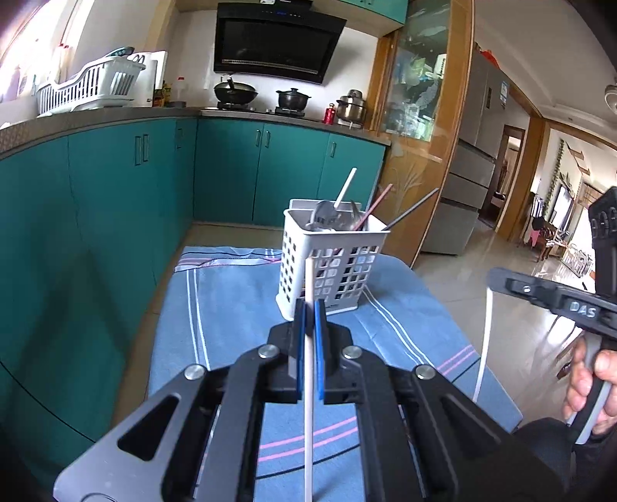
Question: The spot at 493,195 is how far from the camera?
Answer: 438.7 cm

Question: The spot at 155,173 is how far from the camera?
Answer: 78.3 cm

Question: The spot at 349,419 is how far from the camera?
Answer: 22.5 cm

Question: The spot at 241,139 is how far from the camera?
Answer: 133.5 cm

Question: The spot at 475,140 is how far from the camera?
Answer: 138.9 cm

